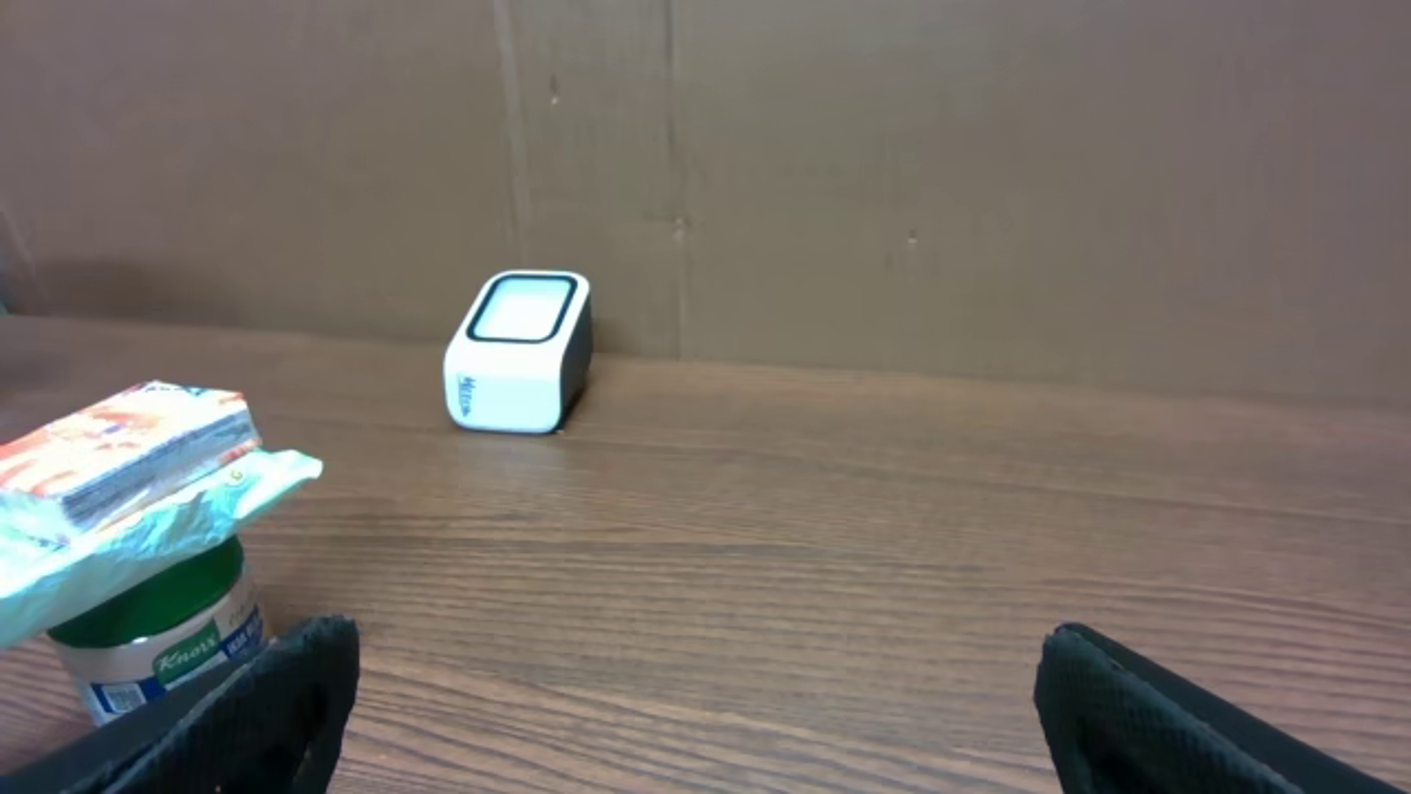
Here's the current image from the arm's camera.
The scanner is not as close as the packet seen at (133,466) to which side edge of the photo, left or right?
left
Which vertical line of a 3x3 composition grid lies farther from the green-and-white tub seen at (153,642): left or right?
right
Suppose a person claims the scanner is farther from the lens than the packet seen at (133,466). Is that person wrong or right?
right
Assuming they are the same real size, which would fill less of this camera's frame, the packet seen at (133,466) or the scanner?
the scanner
Once the picture is given a quarter turn to the left, is the scanner positioned lower or higher than the packet seen at (133,466)?
higher
Suppose two copies of the green-and-white tub seen at (153,642) slid sideways at the same speed in opposite directions. Which way, right or left, is the one that exits the photo last going?
right
